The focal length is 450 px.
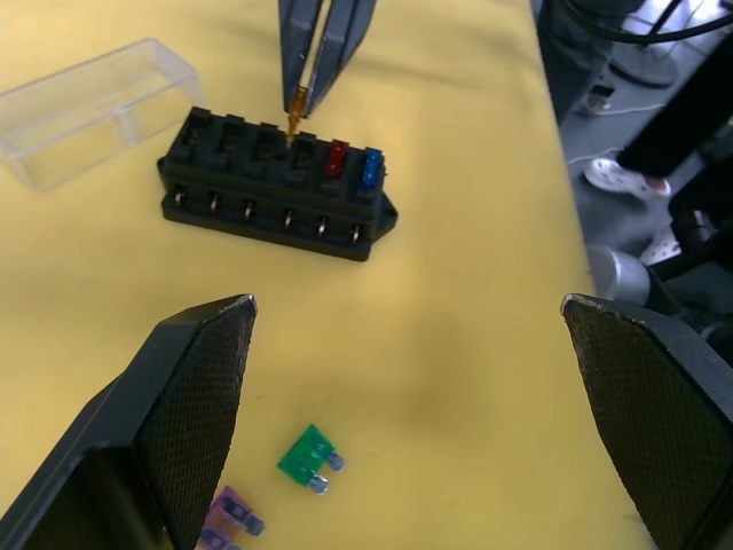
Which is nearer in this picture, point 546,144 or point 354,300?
point 354,300

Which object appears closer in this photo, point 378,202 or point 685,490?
point 685,490

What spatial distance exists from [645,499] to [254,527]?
107 mm

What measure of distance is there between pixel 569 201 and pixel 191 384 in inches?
9.40

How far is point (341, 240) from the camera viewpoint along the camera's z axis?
0.195 metres

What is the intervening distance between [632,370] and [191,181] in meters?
0.165

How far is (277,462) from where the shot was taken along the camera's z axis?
0.147 meters

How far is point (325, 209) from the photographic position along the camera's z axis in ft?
0.612

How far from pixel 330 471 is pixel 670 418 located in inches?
4.28

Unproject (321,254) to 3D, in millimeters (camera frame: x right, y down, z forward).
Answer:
(-19, -7, 199)

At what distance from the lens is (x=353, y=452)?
0.153 metres

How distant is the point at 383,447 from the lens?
155 mm

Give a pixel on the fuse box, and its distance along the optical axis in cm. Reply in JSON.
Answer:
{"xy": [276, 185], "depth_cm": 18.2}

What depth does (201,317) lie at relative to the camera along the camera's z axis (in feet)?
0.254

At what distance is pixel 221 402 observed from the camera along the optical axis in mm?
79

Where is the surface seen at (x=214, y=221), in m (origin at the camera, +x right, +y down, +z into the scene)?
(-0.063, -0.021, 0.190)

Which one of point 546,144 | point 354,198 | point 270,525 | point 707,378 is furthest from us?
point 546,144

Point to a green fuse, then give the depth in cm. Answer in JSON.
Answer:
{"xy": [307, 457], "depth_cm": 14.6}

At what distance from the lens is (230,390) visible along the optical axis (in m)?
0.085

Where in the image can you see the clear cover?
(95, 105)
